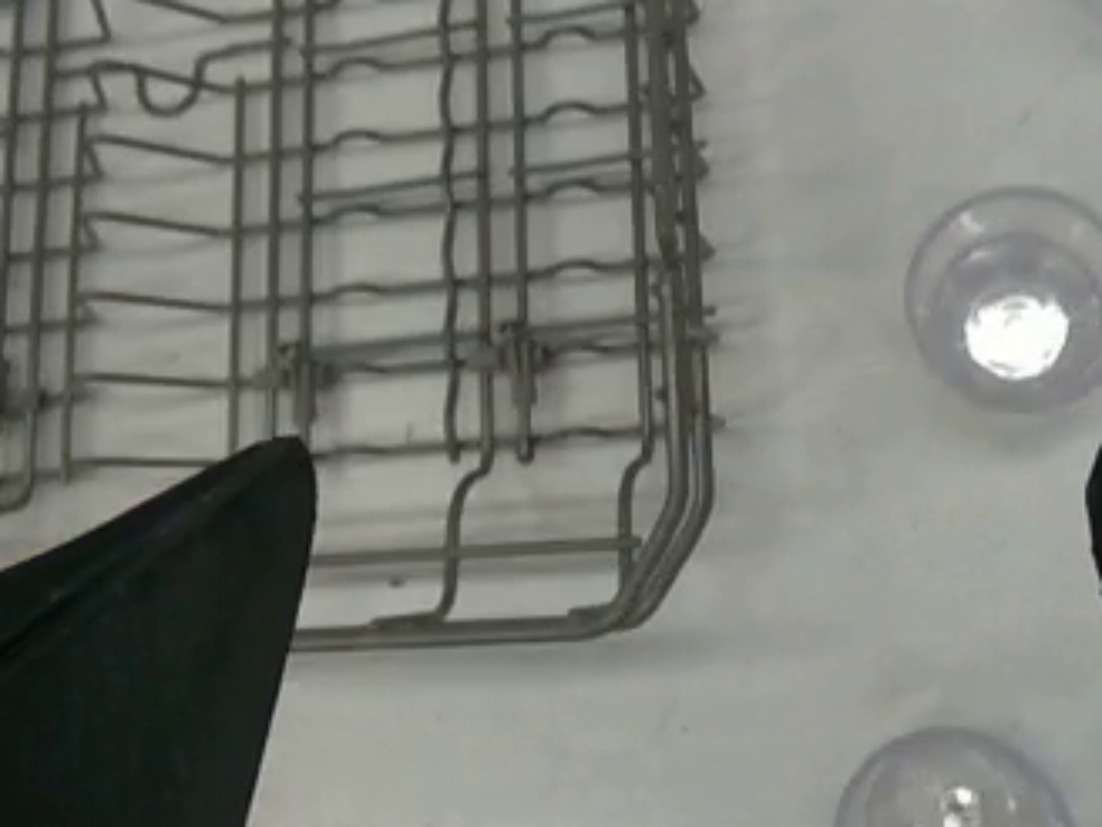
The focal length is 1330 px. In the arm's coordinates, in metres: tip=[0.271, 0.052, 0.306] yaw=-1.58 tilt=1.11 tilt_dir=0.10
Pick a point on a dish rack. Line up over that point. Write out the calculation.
Dish rack: pixel (149, 1)
Spot straight below the gripper: (900, 518)
Error right in the picture: about -0.272 m
Error up in the picture: about 0.194 m
Picture right, in the arm's axes = (cos(yaw), sin(yaw)) = (cos(-1.58), sin(-1.58)) = (-0.009, -1.000)
Picture up, in the arm's axes = (-sin(yaw), cos(yaw)) = (1.000, -0.009)
Move = error right * picture right + error up * picture up = -0.272 * (-0.009, -1.000) + 0.194 * (1.000, -0.009) = (0.196, 0.270) m
Goal = tip + move = (0.271, 0.052) + (0.196, 0.270) = (0.467, 0.322) m
Distance to move = sqrt(0.196^2 + 0.270^2) = 0.334 m
Already lined up (within 0.02 m)? 0.334 >= 0.02, so no
